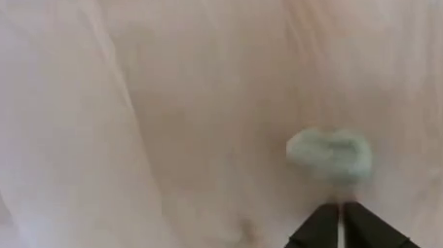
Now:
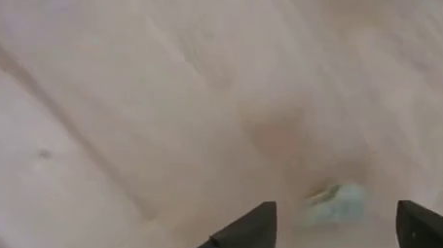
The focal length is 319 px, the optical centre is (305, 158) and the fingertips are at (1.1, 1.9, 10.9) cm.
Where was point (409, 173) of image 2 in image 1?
[424, 140]
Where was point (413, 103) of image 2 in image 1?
out of view
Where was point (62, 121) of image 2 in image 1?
out of view
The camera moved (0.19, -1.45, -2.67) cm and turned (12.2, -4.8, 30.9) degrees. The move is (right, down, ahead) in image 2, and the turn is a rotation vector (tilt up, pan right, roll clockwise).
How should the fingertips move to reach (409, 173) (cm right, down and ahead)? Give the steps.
Match in image 1: (424, 140)
Lens distortion: small
Without the rotation = (424, 140) rotated by (-12.2, 4.8, -30.9) degrees = (444, 138)
Disparity in x = 444 - 409 = 35 px
Pixels from centre = 444 - 305 = 139 px
Depth = (focal length · move right - pixels from centre · move ahead) / disparity = (319 · 0.19 - 139 · (-2.67)) / 35 = (60.61 - (-371.13)) / 35 = 431.74 / 35 = 12.3 cm
Right of the camera = (x - centre x) · depth / focal length = (409 - 305) · 12.3 / 319 = 4.0 cm
Down from the camera = (y - centre y) · depth / focal length = (173 - 158) · 12.3 / 319 = 0.6 cm
From the fingertips = (right, down, depth) - fingertips = (4.0, 0.6, 12.3) - (1.1, 1.9, 10.9) = (2.9, -1.3, 1.4) cm
Is that point where the fingertips would close? no
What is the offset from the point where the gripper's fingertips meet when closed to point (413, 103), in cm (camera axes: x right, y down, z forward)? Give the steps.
Match in image 1: out of view, so can't triangulate
Estimated depth ≈ 12.9 cm
Right of the camera = (x - centre x) · depth / focal length = (413 - 305) · 12.9 / 319 = 4.4 cm
Down from the camera = (y - centre y) · depth / focal length = (103 - 158) · 12.9 / 319 = -2.2 cm
From the fingertips = (right, down, depth) - fingertips = (4.4, -2.2, 12.9) - (1.1, 1.9, 10.9) = (3.3, -4.1, 2.0) cm
Is that point where the fingertips would close? no
